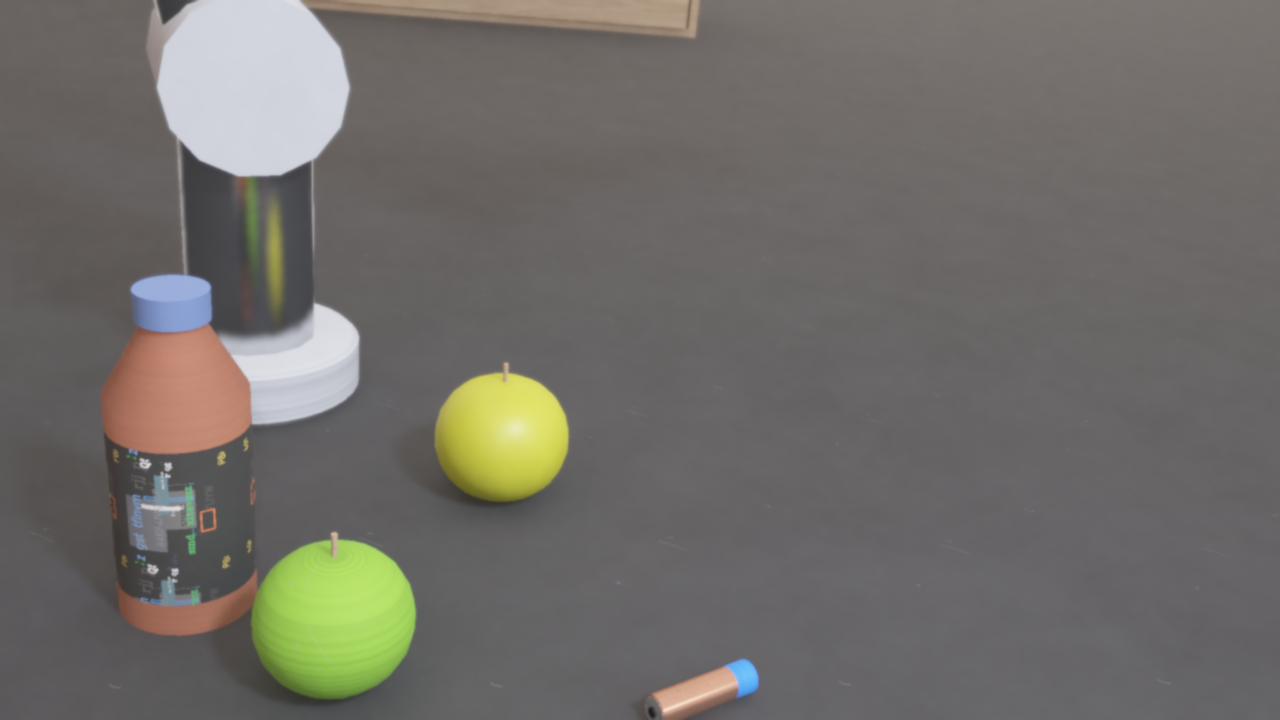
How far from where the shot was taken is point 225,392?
50.6 cm

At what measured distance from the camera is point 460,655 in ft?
1.765

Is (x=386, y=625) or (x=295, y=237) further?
(x=295, y=237)

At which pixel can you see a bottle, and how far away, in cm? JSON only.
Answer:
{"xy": [180, 466], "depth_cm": 50.1}

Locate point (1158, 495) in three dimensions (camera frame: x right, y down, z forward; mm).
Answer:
(309, 81, 739)

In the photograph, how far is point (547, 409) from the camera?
64.1cm

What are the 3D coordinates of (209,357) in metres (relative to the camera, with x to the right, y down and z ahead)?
(-0.175, -0.001, 0.503)

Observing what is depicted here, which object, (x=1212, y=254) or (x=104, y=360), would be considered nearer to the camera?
(x=104, y=360)

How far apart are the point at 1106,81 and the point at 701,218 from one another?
1296 mm

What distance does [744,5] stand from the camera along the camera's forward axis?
264.7 cm

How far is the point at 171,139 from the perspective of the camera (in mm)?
1251

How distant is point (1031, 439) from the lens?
794mm

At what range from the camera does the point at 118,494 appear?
0.511 meters

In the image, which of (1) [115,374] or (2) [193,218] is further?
(2) [193,218]

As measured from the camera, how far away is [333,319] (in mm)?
776

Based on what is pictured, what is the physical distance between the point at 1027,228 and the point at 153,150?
0.869m

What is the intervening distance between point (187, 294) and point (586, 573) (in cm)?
23.0

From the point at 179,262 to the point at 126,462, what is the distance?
474mm
